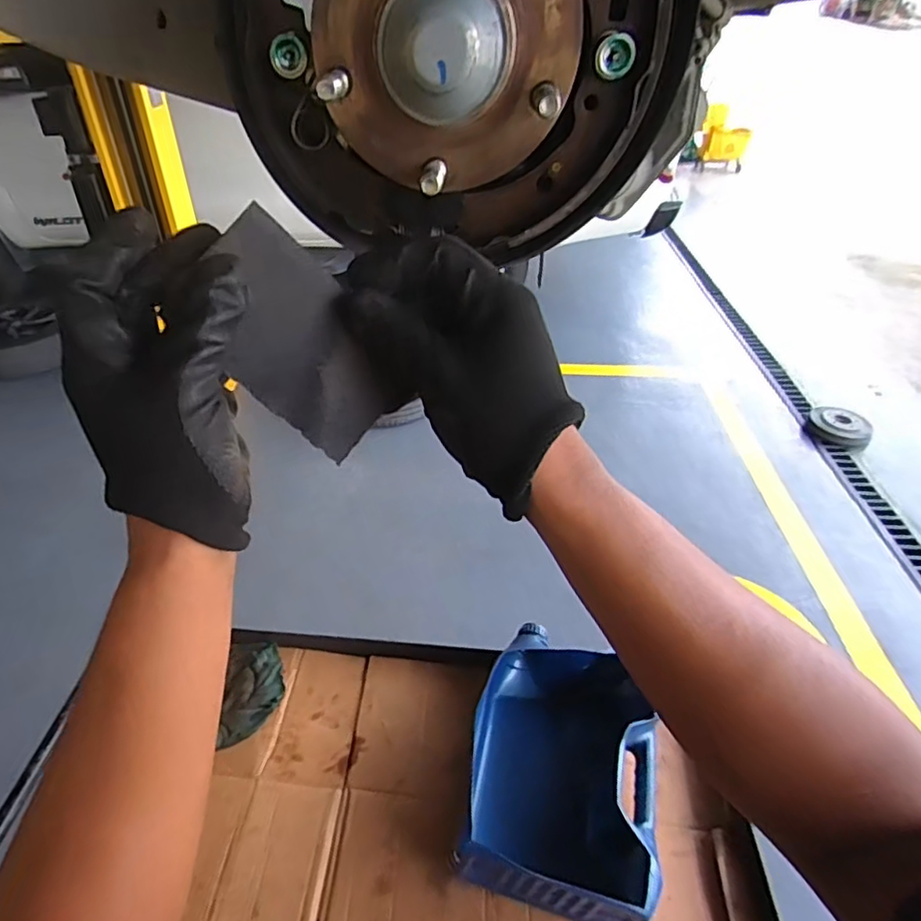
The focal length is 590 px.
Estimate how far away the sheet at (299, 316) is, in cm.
29.4
